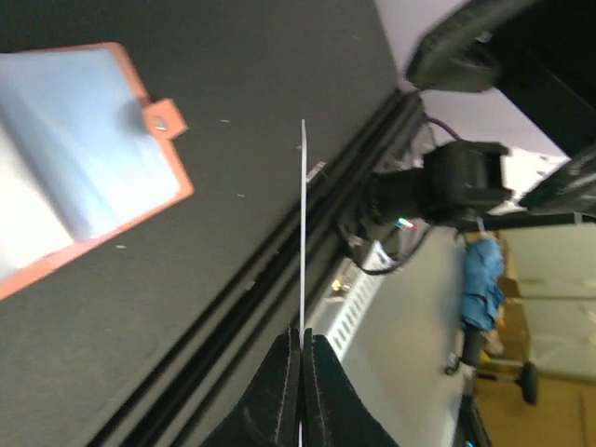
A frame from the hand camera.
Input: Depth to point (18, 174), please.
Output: 18 cm
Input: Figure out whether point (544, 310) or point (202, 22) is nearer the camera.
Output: point (202, 22)
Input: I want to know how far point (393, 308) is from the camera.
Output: 50 cm
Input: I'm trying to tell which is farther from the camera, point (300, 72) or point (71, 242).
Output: point (300, 72)
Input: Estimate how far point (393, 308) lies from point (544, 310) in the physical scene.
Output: 348 cm
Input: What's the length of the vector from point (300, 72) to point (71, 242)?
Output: 28 cm
